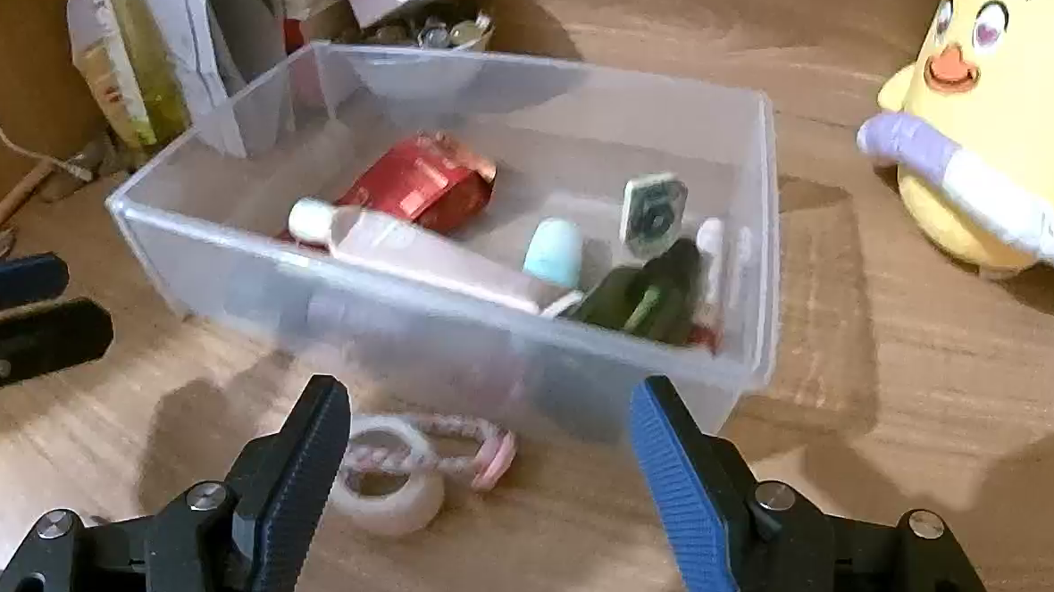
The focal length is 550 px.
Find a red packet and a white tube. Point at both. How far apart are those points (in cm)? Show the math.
Red packet: at (425, 186), depth ≈ 26.9 cm
White tube: at (425, 253), depth ≈ 23.4 cm
Gap in the image plane ≈ 3.3 cm
Depth gap = 26.9 - 23.4 = 3.5 cm
Straight-line distance = √(gap in the image plane² + depth gap²) = √(3.3² + 3.5²) = 4.8 cm
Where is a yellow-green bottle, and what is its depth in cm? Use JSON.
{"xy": [130, 52], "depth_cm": 31.6}
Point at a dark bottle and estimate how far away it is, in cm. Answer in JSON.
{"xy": [639, 293], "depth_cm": 20.8}
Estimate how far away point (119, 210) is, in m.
0.201
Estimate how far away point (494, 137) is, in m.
0.303
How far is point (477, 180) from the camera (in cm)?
27.4
